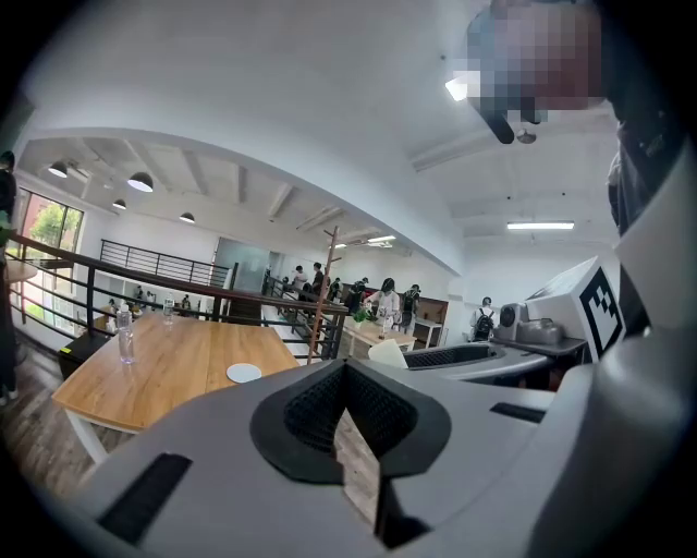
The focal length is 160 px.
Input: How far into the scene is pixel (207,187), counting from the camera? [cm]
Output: Roughly 403.1 centimeters
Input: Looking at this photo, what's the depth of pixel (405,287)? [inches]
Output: Roughly 191.6 inches
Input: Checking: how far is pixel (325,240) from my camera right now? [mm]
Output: Roughly 6925 millimeters
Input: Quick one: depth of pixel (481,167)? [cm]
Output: Roughly 179.3 centimeters
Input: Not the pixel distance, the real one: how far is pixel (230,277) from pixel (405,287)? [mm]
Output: Roughly 5592 millimeters
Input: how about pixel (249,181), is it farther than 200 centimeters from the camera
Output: Yep
